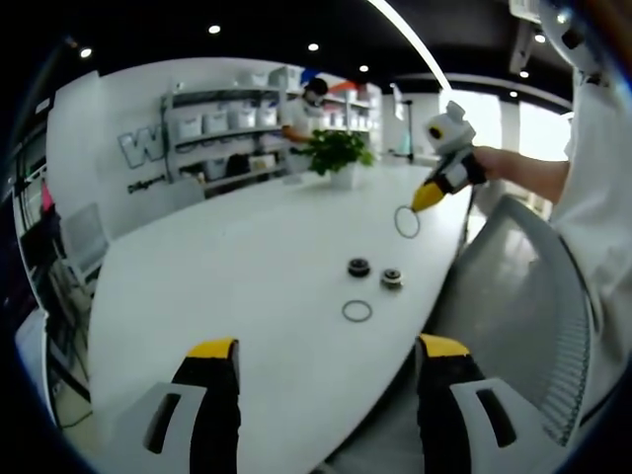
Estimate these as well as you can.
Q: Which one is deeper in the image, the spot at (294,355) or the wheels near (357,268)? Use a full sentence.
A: Of the wheels near (357,268) and the spot at (294,355), the more remote from the camera is the wheels near (357,268).
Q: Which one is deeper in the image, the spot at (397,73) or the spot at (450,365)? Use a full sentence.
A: Of the spot at (450,365) and the spot at (397,73), the more remote from the camera is the spot at (397,73).
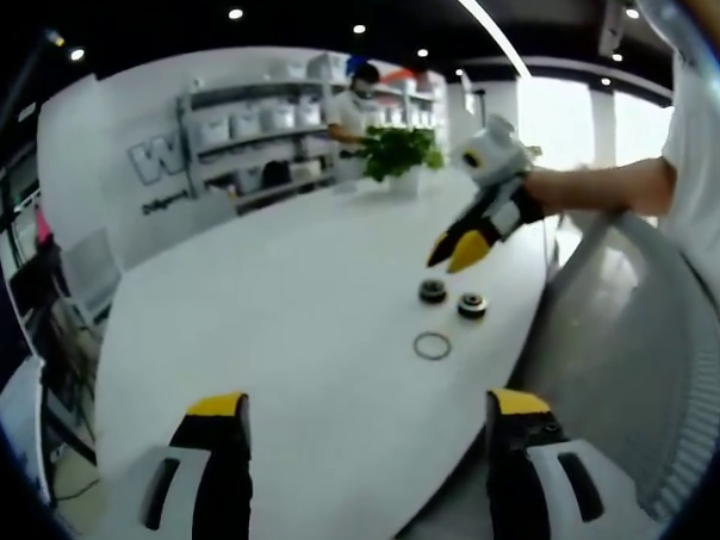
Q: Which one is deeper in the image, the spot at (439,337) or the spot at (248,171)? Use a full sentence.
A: Of the spot at (248,171) and the spot at (439,337), the more remote from the camera is the spot at (248,171).
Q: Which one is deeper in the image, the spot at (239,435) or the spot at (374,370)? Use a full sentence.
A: Of the spot at (374,370) and the spot at (239,435), the more remote from the camera is the spot at (374,370).
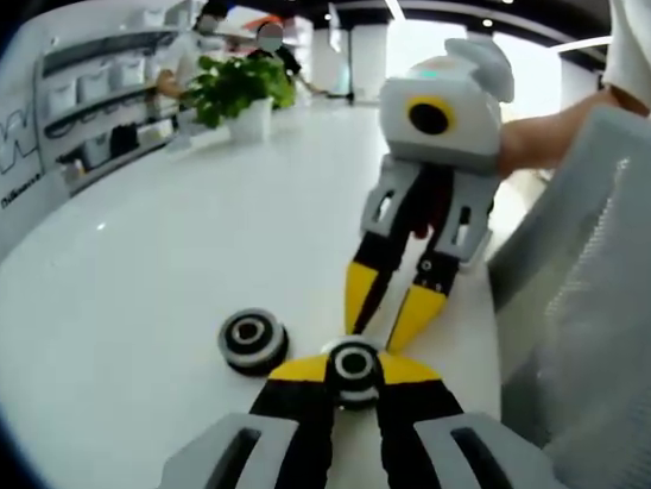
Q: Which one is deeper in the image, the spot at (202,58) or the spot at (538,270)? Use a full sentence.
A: Of the spot at (538,270) and the spot at (202,58), the more remote from the camera is the spot at (202,58).
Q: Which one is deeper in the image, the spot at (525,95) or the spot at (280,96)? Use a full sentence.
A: Of the spot at (280,96) and the spot at (525,95), the more remote from the camera is the spot at (525,95).
